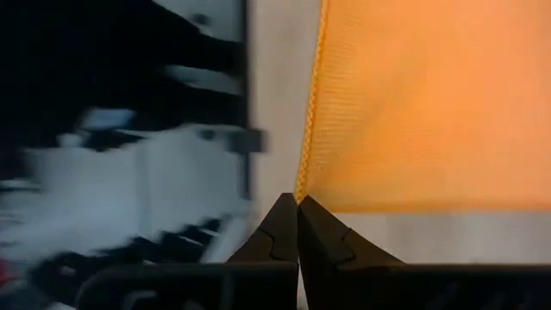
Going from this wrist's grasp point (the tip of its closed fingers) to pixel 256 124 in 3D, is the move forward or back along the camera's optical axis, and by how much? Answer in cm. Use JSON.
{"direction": "forward", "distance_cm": 19.6}

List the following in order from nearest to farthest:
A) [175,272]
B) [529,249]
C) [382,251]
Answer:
[175,272]
[382,251]
[529,249]

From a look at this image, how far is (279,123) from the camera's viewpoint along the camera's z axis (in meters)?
0.288

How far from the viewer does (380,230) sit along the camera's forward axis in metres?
0.237

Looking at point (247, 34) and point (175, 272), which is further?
point (247, 34)

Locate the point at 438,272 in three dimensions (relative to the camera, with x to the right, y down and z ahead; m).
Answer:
(0.021, 0.015, 0.036)

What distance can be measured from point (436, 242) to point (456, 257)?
1.6 centimetres

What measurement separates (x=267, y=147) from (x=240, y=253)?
9.44 inches

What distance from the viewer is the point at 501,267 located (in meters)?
0.037

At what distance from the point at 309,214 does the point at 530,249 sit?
187 millimetres

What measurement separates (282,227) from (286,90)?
8.67 inches

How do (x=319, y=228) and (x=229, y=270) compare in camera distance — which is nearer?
(x=229, y=270)

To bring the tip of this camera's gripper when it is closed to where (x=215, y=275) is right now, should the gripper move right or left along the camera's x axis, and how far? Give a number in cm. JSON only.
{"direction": "left", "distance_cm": 1.8}

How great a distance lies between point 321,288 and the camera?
0.234 feet

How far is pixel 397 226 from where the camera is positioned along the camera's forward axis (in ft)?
0.748

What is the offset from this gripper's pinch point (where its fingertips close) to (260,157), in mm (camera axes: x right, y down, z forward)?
(-27, -17, 198)

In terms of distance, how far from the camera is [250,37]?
0.297m

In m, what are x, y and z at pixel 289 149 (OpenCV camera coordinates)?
(0.014, -0.007, 0.284)

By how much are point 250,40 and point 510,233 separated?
27.9cm

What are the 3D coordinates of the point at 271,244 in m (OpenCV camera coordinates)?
(-0.001, 0.021, 0.066)

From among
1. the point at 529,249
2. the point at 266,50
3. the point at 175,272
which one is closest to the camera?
the point at 175,272

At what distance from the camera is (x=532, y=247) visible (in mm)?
180

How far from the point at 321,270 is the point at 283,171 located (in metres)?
0.220

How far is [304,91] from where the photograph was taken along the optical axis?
0.267 m

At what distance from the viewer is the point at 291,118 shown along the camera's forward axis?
27.8cm

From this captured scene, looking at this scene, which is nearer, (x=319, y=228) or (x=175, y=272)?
(x=175, y=272)

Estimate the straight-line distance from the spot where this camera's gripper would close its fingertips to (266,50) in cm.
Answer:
22.0
